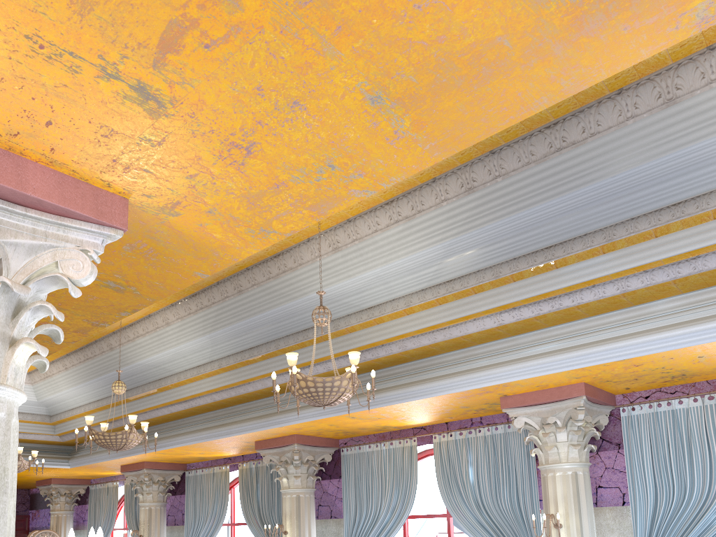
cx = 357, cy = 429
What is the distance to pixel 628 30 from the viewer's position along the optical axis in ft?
6.09

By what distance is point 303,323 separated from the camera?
7701 mm

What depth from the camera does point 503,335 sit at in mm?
6790

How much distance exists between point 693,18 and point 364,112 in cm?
106

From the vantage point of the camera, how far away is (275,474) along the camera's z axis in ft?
37.9

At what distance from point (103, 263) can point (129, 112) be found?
4.41 feet

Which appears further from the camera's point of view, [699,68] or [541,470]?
[541,470]

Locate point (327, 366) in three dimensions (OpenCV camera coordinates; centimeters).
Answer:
(-41, -85, 798)

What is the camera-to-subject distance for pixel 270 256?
280 inches

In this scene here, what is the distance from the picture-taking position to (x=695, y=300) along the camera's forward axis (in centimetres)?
565

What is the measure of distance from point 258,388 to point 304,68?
7.16 metres

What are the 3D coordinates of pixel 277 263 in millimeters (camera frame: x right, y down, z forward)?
(-960, -1968, 7120)

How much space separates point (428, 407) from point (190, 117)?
602 cm

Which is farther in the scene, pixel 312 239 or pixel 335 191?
pixel 312 239

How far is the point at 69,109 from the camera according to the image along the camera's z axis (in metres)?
2.11

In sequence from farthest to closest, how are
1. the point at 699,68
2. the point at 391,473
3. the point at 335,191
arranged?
the point at 391,473 → the point at 699,68 → the point at 335,191

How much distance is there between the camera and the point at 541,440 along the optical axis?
24.0ft

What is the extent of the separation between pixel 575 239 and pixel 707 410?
2837 mm

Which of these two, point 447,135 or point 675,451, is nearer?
point 447,135

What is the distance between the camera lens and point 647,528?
7067 mm

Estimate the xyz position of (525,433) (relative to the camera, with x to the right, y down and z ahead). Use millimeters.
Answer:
(2291, 50, 8193)

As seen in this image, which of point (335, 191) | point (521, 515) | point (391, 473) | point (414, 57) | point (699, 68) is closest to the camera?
point (414, 57)

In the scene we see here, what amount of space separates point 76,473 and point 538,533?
38.3 feet
